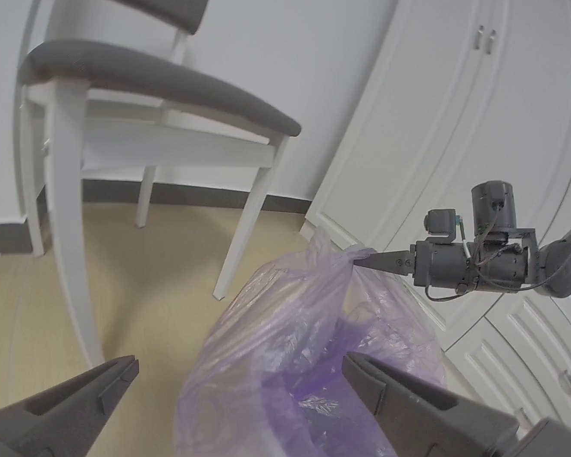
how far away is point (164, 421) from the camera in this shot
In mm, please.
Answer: 240mm
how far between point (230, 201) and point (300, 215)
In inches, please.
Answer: 19.7in
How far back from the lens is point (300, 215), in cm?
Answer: 138.1cm
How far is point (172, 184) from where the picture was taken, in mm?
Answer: 791mm
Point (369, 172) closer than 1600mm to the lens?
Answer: yes
